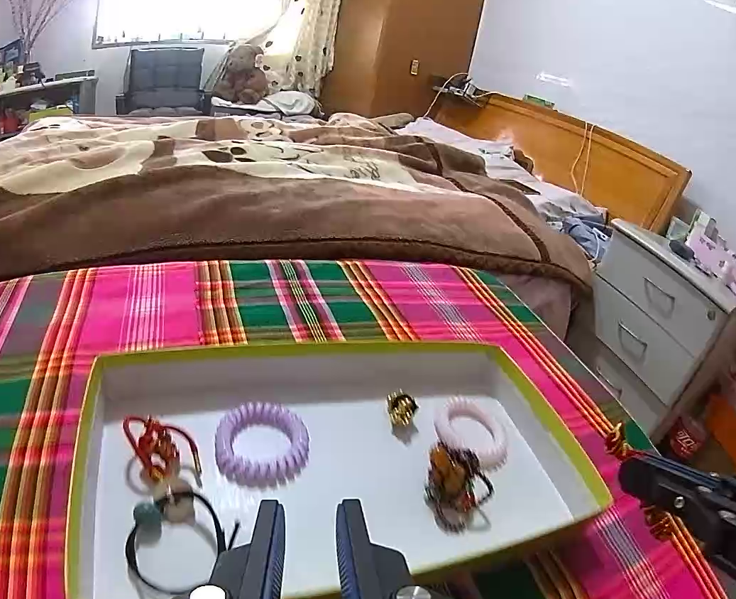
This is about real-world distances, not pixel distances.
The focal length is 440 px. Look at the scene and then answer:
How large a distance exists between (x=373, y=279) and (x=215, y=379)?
0.230 m

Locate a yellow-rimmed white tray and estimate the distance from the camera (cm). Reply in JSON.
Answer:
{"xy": [552, 416], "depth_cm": 26.6}

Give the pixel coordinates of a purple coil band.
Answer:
[262, 431]

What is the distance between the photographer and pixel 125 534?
15.5 centimetres

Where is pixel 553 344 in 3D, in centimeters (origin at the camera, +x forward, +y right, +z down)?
(42.7, 19.5, 3.9)

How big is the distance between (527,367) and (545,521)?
6.60 inches

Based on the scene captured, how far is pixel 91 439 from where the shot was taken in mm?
180

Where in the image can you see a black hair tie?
[176,543]

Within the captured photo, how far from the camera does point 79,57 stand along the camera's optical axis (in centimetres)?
199.6

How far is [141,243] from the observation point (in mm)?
608

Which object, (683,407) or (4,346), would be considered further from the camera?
(683,407)

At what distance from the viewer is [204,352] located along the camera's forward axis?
0.240 meters

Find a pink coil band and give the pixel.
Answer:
(469, 428)

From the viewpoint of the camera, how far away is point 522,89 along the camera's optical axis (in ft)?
6.191

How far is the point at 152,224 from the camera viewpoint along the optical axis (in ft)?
2.088

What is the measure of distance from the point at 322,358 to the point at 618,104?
1.782m

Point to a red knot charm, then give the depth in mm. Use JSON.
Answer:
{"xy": [153, 448], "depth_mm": 185}

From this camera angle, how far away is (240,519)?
0.181m

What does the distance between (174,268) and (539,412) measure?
33.0 cm

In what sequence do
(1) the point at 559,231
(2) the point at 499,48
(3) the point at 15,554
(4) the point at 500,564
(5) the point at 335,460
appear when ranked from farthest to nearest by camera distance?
(2) the point at 499,48 → (1) the point at 559,231 → (5) the point at 335,460 → (4) the point at 500,564 → (3) the point at 15,554

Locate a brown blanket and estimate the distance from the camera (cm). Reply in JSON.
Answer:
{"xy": [204, 185], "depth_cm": 78.0}

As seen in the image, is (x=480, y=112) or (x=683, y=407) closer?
(x=683, y=407)

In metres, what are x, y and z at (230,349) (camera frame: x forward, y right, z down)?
(0.247, -0.081, 0.028)
